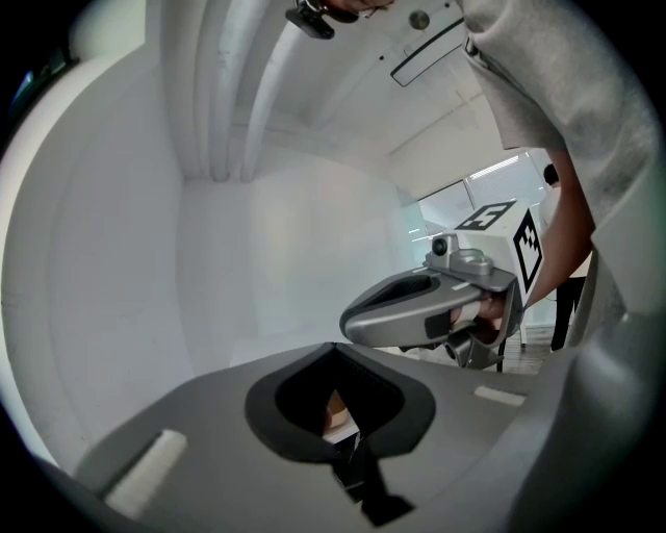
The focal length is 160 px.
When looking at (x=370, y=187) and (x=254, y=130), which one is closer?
(x=254, y=130)

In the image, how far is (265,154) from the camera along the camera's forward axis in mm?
1198

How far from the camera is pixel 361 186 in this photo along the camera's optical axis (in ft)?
5.615

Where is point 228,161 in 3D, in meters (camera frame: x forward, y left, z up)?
(0.882, 0.752, 0.744)

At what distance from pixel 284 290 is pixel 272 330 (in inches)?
11.70

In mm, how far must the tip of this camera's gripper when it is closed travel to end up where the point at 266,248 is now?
1120

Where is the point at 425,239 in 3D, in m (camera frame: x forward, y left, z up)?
(2.231, -1.430, 0.397)

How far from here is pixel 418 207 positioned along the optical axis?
7.647 ft

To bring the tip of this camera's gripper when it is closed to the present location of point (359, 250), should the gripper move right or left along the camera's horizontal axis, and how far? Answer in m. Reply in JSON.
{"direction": "right", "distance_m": 0.248}

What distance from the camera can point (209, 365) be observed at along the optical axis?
77.0 centimetres

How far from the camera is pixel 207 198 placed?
92.2cm

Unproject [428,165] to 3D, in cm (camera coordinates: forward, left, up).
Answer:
(191.1, -142.4, 151.0)

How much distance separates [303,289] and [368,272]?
0.691 metres

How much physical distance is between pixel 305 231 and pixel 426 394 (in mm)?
1297

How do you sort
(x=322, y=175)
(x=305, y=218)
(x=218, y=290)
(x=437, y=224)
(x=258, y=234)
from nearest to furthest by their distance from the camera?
(x=218, y=290)
(x=258, y=234)
(x=305, y=218)
(x=322, y=175)
(x=437, y=224)

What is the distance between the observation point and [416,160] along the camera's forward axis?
1.952m

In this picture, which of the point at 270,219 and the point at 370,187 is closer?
the point at 270,219

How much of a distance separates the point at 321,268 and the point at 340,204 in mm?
689

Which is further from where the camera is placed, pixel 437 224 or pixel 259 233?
pixel 437 224

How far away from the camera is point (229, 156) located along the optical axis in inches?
39.29

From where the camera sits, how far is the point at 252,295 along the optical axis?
1000 mm

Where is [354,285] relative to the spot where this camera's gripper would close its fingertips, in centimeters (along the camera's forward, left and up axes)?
(130.7, -18.4, -13.4)

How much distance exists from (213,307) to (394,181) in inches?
103.61

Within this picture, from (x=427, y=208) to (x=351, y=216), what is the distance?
7.048 ft

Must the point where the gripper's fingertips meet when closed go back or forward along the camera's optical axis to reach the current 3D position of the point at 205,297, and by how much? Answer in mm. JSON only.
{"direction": "forward", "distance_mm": 738}

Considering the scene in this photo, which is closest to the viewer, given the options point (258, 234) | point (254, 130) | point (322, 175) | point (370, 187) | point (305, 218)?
point (254, 130)

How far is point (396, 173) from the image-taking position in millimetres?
2206
